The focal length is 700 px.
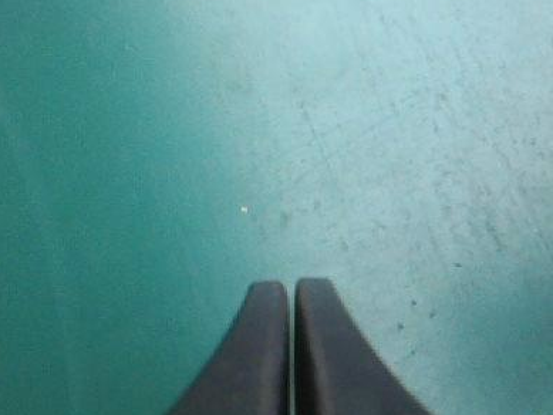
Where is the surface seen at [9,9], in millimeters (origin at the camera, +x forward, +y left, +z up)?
(403, 154, 115)

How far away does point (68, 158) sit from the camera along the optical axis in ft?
1.240

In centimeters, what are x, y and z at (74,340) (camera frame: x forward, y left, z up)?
(35.4, 9.9, -6.5)

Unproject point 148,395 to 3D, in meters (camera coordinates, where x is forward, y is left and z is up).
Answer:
(0.346, 0.061, -0.089)

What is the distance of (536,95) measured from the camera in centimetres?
37.3

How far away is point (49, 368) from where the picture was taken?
0.351 metres

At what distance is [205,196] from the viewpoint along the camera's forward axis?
0.369 meters

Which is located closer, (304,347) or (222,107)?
(304,347)

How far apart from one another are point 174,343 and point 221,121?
11.7cm

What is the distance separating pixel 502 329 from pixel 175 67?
0.717 ft

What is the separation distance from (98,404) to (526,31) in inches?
11.61

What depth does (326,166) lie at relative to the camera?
369 millimetres

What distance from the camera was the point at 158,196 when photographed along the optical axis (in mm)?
370

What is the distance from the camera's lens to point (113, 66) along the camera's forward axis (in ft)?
1.280

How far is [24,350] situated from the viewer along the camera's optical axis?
0.354 metres

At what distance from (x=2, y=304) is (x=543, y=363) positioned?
0.869 ft

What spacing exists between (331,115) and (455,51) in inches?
3.08

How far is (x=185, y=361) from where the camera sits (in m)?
0.348

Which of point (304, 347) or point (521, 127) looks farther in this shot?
point (521, 127)

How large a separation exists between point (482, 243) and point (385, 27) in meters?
0.130

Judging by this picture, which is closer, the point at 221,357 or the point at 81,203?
the point at 221,357
